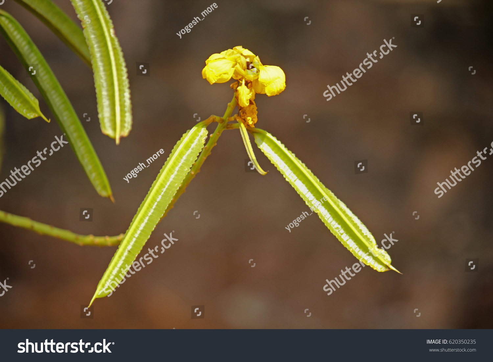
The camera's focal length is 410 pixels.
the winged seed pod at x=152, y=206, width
Around 1.3 cm, I'd say.

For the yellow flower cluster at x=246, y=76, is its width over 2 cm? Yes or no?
yes

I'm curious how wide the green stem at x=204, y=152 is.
0.5 cm

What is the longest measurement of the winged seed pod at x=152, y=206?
That's around 12.4 cm.

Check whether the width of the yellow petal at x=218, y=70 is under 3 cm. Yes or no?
yes

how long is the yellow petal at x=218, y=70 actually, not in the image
2.1 cm end to end.

